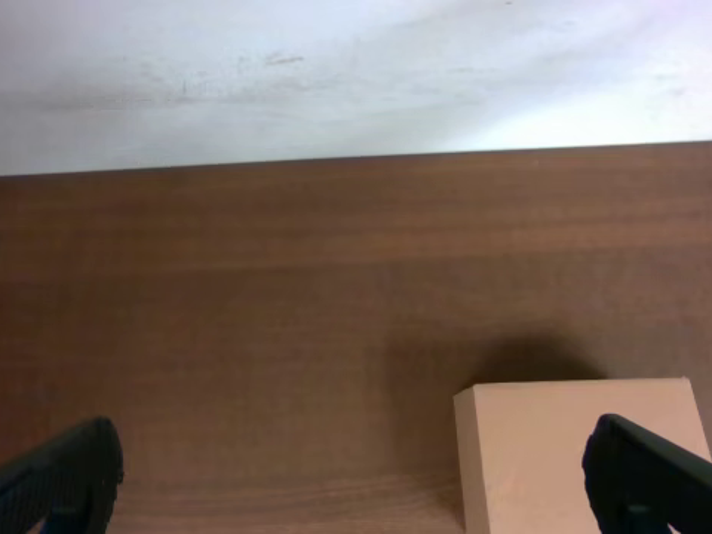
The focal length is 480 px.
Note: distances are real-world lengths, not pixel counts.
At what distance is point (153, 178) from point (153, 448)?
337 mm

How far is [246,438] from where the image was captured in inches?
20.09

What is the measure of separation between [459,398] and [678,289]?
1.028ft

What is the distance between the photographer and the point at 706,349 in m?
0.54

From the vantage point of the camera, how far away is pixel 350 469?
1.633ft

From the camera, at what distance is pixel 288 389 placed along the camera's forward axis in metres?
0.53

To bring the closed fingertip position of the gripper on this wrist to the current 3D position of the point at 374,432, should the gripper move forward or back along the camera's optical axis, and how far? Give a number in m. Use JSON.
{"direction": "forward", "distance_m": 0.416}

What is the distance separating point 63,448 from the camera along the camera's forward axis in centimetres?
7.8

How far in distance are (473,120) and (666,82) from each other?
0.22 meters

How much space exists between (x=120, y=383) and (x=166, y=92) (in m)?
0.32

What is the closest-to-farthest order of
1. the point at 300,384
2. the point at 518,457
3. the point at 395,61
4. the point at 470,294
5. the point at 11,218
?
the point at 518,457
the point at 395,61
the point at 300,384
the point at 470,294
the point at 11,218

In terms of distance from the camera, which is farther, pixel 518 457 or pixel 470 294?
pixel 470 294

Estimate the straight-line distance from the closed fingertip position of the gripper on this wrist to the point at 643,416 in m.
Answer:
0.42

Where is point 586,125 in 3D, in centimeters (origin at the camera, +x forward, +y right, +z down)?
(60.7, 29.4, -18.0)

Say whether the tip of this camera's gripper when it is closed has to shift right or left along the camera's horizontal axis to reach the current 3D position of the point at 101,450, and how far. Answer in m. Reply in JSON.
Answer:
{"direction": "left", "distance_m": 0.048}

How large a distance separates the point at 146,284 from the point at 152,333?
0.204 ft

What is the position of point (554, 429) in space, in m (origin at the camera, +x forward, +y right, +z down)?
(0.414, 0.172, 0.141)

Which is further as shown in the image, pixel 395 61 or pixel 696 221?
pixel 696 221

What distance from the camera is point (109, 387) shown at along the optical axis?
532mm

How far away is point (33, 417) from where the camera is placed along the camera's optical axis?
52.1cm

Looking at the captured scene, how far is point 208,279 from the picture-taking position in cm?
58.0

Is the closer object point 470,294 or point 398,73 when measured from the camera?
point 398,73

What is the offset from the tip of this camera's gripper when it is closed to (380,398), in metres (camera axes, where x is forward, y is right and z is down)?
(0.430, 0.027, 0.109)

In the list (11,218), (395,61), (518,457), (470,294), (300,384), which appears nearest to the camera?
(518,457)

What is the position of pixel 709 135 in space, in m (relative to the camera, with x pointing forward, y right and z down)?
(0.638, 0.478, -0.177)

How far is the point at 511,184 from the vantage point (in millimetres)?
626

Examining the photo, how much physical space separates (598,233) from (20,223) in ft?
2.40
